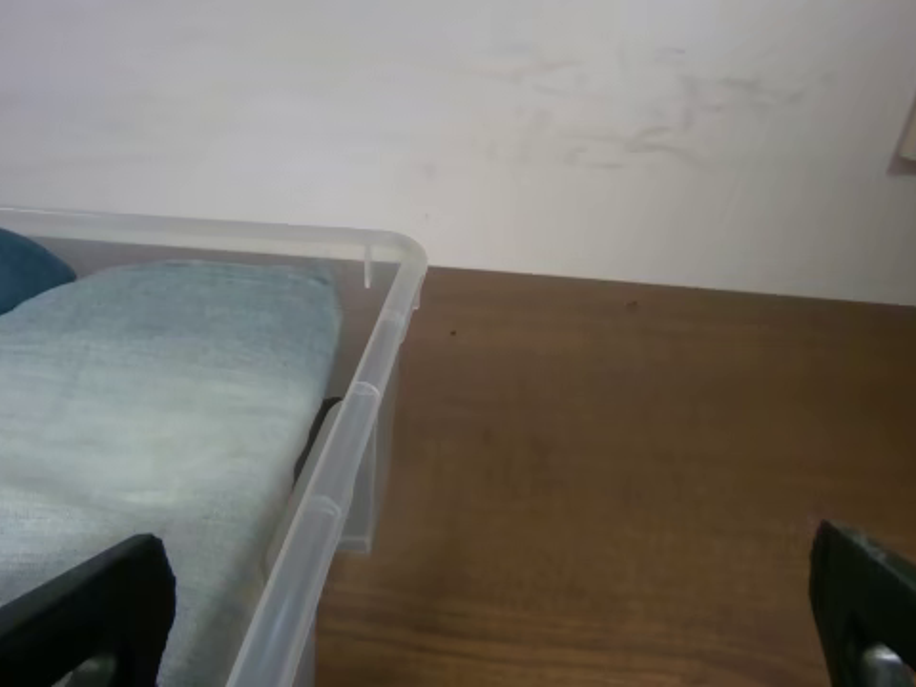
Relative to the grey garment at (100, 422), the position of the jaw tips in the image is lower.
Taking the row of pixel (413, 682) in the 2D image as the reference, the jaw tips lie above it.
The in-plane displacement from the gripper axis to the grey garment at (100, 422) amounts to 0.13 m left and 0.04 m down.
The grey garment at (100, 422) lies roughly 0.17 m from the fingertips.
